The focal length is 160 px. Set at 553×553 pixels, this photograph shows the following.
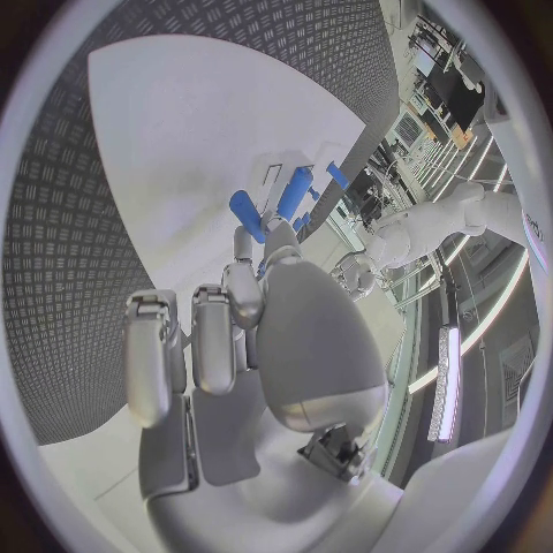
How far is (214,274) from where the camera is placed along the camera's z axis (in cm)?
22.2

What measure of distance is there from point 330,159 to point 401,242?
9.77 inches

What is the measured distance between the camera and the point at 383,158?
1.874 ft

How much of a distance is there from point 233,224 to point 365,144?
420mm

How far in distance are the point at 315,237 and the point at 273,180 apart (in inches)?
46.56

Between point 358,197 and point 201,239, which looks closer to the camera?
point 201,239

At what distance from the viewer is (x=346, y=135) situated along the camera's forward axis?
0.202 metres

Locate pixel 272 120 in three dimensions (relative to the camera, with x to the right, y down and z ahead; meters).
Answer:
(0.001, -0.098, 0.099)

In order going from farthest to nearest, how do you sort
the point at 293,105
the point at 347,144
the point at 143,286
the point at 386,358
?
the point at 386,358, the point at 347,144, the point at 143,286, the point at 293,105

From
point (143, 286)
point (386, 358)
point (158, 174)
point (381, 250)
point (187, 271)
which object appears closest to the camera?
point (158, 174)

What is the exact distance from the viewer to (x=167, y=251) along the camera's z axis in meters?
0.116

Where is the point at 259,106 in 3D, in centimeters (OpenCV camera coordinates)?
(-0.8, -9.4, 8.3)

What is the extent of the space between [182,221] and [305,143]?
0.146 m

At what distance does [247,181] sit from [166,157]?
79 millimetres

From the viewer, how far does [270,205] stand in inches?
6.79

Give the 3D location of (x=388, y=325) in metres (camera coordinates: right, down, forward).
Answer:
(1.011, 0.342, 1.082)

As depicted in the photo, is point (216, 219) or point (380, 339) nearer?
point (216, 219)

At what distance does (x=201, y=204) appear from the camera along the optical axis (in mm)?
112

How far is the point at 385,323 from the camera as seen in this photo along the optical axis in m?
1.084

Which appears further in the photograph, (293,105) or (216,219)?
(216,219)

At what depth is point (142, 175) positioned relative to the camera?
6.1 cm

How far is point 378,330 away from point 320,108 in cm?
136.5

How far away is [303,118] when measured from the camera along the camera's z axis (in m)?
0.118
